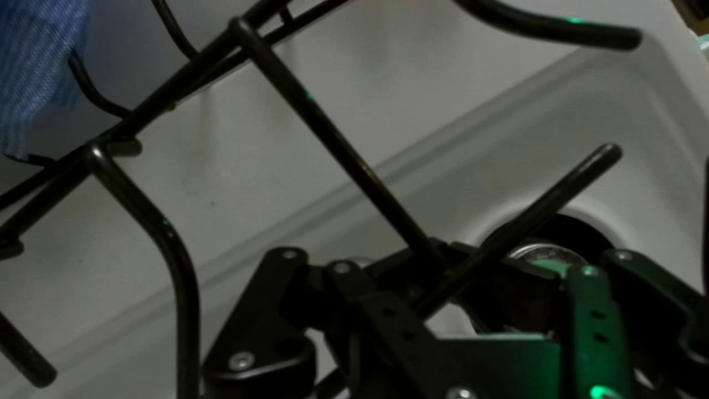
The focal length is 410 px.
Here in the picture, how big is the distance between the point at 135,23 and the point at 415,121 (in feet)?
0.615

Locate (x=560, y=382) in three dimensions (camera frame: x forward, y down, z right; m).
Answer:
(0.077, 0.034, 0.038)

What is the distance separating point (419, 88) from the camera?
0.241m

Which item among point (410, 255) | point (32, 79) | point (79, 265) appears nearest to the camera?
point (410, 255)

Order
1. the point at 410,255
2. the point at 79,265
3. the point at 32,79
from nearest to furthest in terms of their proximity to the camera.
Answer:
the point at 410,255
the point at 32,79
the point at 79,265

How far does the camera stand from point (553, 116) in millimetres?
250

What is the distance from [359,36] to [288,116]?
64 millimetres

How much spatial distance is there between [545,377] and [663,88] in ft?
0.756

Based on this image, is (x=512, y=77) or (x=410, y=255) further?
(x=512, y=77)

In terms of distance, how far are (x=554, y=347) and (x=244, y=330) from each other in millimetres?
68

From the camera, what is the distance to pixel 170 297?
253mm

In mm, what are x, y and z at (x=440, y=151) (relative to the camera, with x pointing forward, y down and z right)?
(249, -31, 51)

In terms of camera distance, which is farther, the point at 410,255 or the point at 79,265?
the point at 79,265

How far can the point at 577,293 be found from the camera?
0.106 meters

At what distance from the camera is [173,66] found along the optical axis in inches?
10.08

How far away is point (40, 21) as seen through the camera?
22.3 centimetres

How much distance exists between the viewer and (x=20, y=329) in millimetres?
255

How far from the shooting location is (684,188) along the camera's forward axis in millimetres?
247

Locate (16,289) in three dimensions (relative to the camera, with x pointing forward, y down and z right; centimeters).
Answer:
(25.5, 5.5, -21.4)

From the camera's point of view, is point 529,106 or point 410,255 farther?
point 529,106

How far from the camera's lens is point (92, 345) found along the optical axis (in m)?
0.257

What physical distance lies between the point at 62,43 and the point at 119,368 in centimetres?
20.2

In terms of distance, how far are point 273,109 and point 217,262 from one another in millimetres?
100
